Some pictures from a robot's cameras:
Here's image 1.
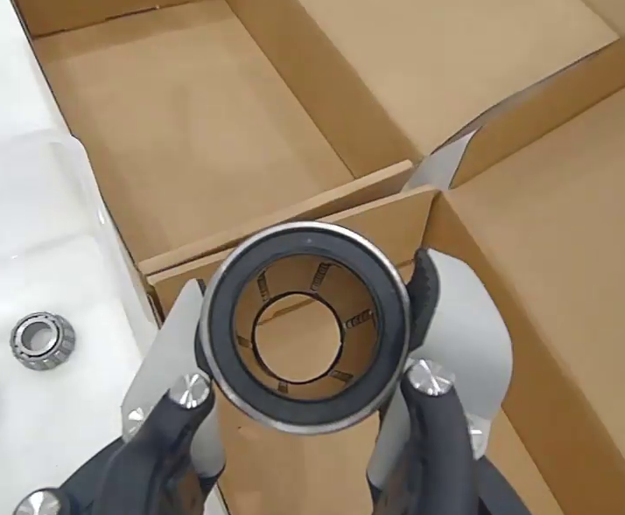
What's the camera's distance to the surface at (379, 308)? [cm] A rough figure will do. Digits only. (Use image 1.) 10
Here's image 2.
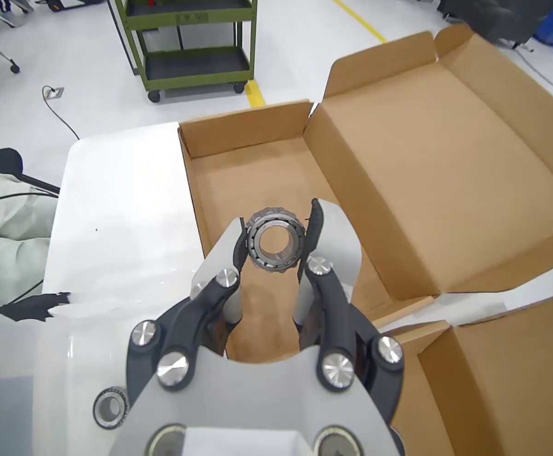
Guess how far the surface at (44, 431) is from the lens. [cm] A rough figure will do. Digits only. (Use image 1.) 24
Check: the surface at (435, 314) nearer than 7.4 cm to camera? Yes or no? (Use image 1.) no
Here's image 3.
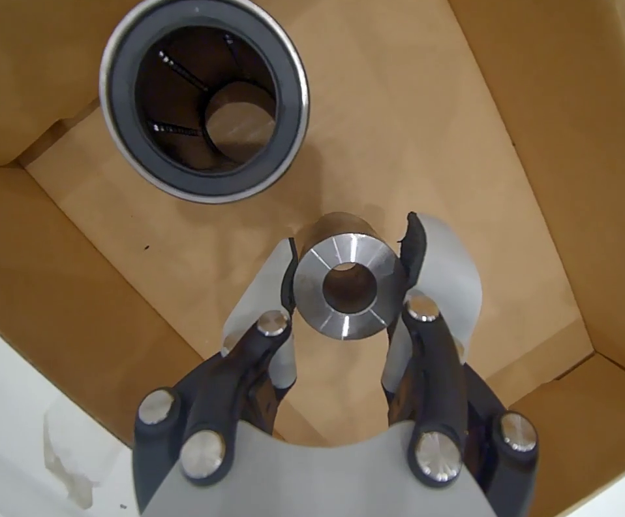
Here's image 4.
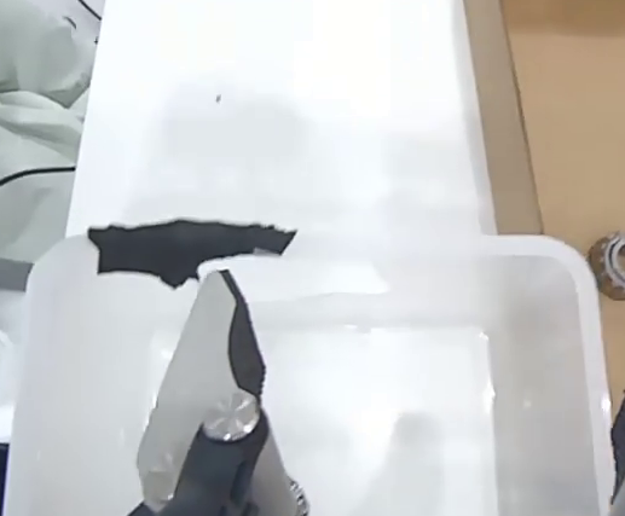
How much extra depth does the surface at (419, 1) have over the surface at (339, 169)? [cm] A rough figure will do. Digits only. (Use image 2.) 205
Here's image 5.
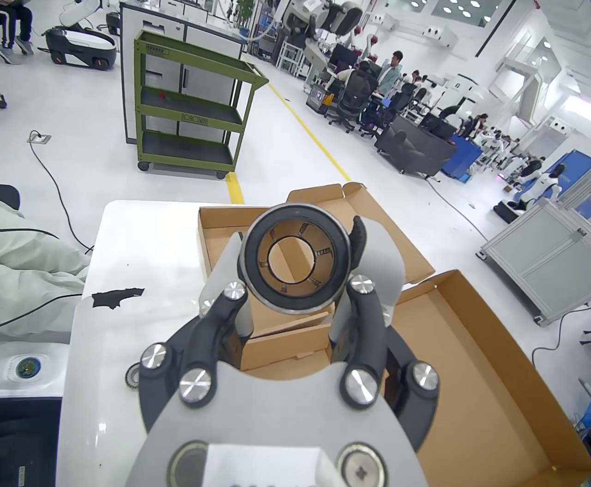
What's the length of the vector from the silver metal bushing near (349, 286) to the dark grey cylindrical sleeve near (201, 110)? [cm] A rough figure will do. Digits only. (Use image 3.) 10
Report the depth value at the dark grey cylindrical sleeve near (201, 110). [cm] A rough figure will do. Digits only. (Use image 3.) 13
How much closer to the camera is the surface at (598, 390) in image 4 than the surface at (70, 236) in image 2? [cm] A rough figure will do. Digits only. 9
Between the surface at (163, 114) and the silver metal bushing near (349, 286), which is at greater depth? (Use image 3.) silver metal bushing near (349, 286)
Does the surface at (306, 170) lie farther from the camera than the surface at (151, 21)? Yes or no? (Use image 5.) yes
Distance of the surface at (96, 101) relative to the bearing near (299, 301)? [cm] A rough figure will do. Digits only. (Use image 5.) 271
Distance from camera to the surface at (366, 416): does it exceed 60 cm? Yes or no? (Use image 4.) no
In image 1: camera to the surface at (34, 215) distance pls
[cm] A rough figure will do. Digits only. 27
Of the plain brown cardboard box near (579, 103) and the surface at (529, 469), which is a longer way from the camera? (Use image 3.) plain brown cardboard box near (579, 103)
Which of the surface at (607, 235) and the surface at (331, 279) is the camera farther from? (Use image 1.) surface at (607, 235)
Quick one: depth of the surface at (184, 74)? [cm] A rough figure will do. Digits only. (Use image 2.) 116
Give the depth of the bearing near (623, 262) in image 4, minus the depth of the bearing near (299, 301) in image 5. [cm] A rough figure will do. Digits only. 19
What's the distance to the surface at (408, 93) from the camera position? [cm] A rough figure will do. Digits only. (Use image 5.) 316
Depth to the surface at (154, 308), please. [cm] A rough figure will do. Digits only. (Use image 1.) 24
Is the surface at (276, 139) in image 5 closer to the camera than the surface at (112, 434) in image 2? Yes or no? no
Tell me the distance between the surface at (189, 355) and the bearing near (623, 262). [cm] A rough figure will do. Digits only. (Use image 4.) 27
